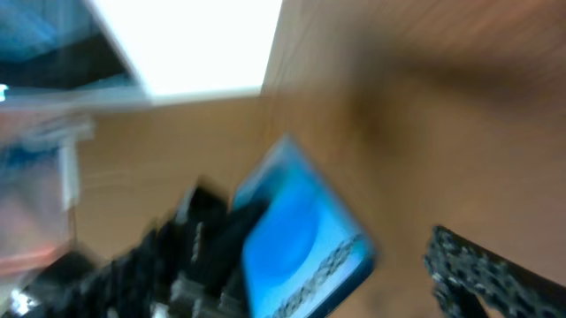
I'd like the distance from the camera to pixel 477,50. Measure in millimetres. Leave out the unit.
183
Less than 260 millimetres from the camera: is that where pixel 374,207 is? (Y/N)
N
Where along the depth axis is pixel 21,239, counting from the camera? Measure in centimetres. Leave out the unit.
71
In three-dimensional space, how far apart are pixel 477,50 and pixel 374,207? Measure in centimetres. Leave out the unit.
20
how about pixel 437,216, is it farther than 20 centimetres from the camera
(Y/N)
Y
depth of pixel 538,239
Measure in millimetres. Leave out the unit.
163
